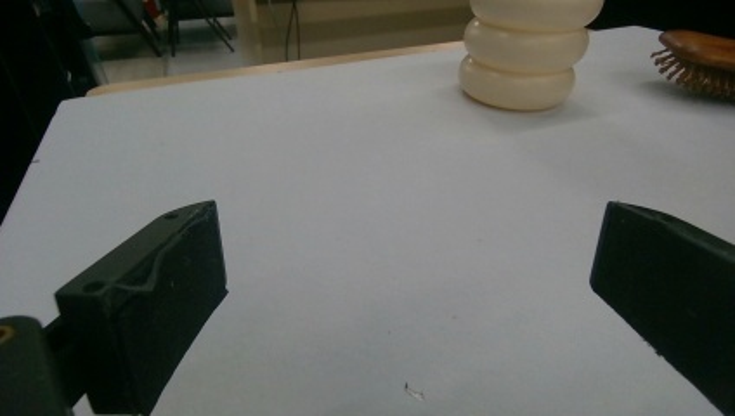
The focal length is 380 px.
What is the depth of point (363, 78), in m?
0.393
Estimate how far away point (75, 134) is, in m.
0.286
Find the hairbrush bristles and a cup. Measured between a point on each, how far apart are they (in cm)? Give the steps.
Hairbrush bristles: pixel (701, 61), depth ≈ 33.4 cm
Cup: pixel (527, 47), depth ≈ 29.5 cm
Difference in the image plane ≈ 17.3 cm
Depth difference = 33.4 - 29.5 = 3.9 cm
Straight-line distance = sqrt(difference in the image plane^2 + depth difference^2) = sqrt(17.3^2 + 3.9^2) = 17.7 cm
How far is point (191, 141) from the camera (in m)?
0.278
